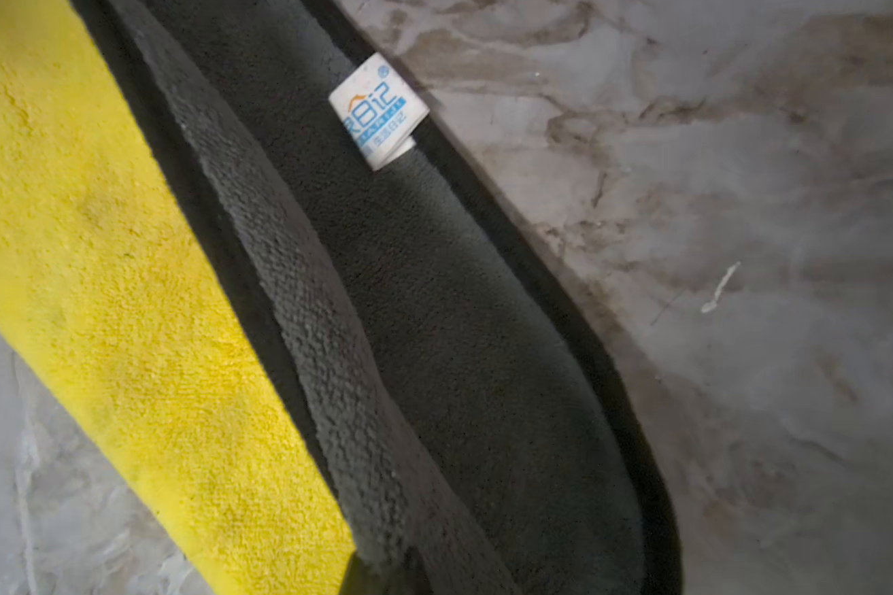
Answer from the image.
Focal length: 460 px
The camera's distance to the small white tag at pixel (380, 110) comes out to 6 inches.
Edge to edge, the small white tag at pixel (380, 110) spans 1 inch.
